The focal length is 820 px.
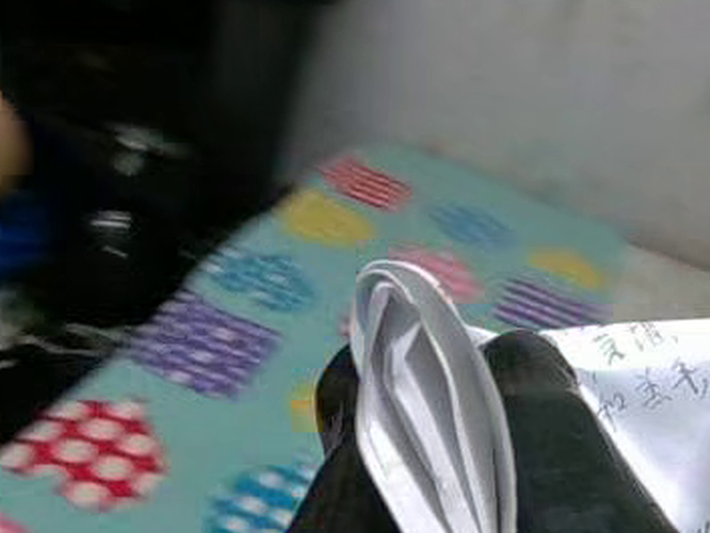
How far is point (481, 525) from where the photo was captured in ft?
0.20

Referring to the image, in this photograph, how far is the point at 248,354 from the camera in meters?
0.76

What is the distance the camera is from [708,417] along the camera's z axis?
0.345ft

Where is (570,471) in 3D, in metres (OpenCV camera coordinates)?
(0.017, 0.016, 0.062)

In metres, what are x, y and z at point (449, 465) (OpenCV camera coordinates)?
(0.007, 0.016, 0.063)

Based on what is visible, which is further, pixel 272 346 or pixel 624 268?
pixel 624 268

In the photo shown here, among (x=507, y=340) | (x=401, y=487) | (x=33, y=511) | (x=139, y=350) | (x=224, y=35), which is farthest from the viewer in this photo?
(x=224, y=35)

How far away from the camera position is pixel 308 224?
993 millimetres

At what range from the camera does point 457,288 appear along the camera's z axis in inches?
38.16

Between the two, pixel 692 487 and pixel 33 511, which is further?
pixel 33 511

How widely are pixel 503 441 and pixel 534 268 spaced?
1.04 metres

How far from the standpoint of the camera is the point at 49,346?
1.04 meters

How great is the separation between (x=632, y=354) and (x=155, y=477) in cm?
54.3

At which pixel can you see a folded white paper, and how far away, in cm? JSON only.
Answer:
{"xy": [662, 407], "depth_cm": 10.4}

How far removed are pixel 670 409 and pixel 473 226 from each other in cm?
104.3

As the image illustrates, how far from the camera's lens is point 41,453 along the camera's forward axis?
0.58 meters

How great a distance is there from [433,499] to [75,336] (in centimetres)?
105.5

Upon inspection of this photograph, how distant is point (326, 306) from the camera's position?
33.74 inches
